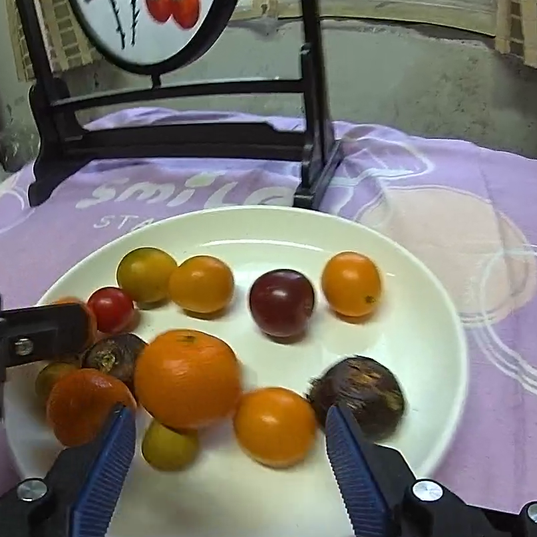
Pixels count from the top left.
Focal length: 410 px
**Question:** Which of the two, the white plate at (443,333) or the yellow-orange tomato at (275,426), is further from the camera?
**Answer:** the white plate

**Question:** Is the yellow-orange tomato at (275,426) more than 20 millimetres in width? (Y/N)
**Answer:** Y

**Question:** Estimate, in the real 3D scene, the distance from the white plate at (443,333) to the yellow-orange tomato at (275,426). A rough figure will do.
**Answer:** approximately 11 centimetres

